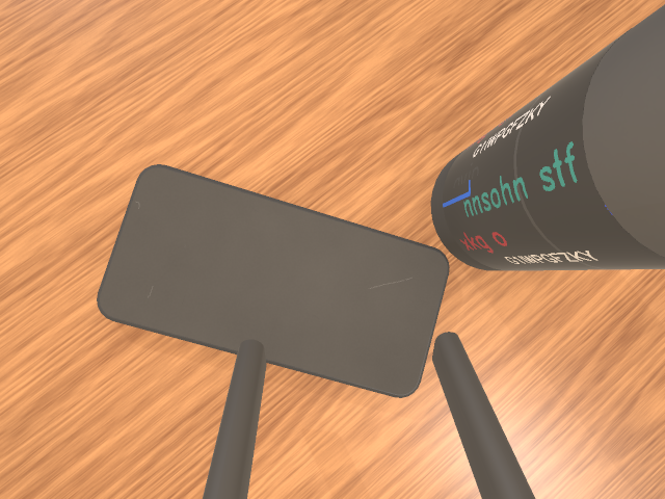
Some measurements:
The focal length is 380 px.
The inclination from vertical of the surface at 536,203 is 0 degrees.
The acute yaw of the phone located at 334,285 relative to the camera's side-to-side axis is 16 degrees.
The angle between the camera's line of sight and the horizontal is 83 degrees.
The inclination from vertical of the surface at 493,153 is 0 degrees.
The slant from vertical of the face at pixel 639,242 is 1 degree.
